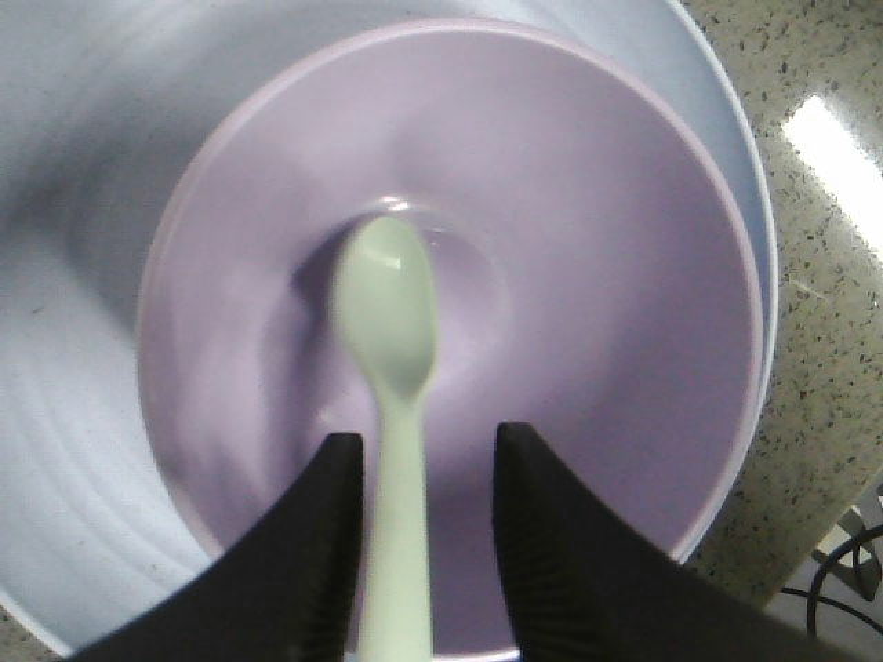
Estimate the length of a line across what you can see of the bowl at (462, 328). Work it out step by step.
Real span ≈ 12.3 cm
Edge pixels: (170, 200), (743, 452)
Span in the image = √((743 − 170)² + (452 − 200)²) = 626 px
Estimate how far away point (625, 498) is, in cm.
15.4
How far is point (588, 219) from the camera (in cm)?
17.1
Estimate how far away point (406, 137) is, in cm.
14.9
